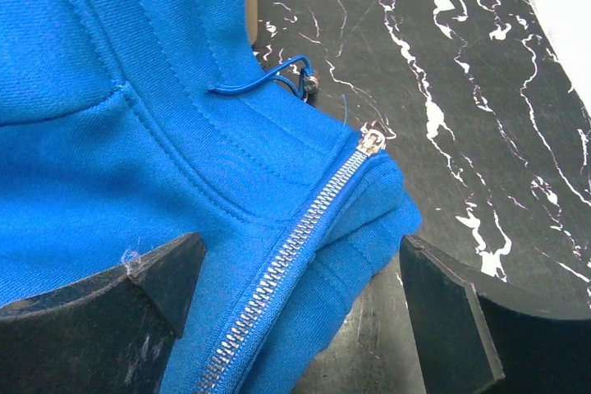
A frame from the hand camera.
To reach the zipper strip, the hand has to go left.
